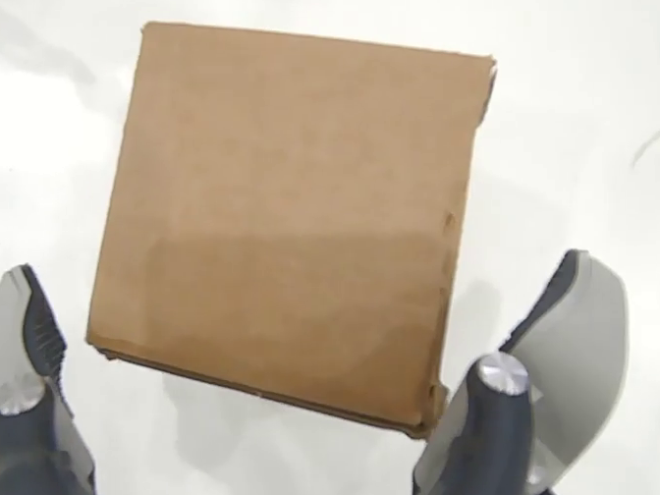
What's the carton's width?

about 7.6 cm

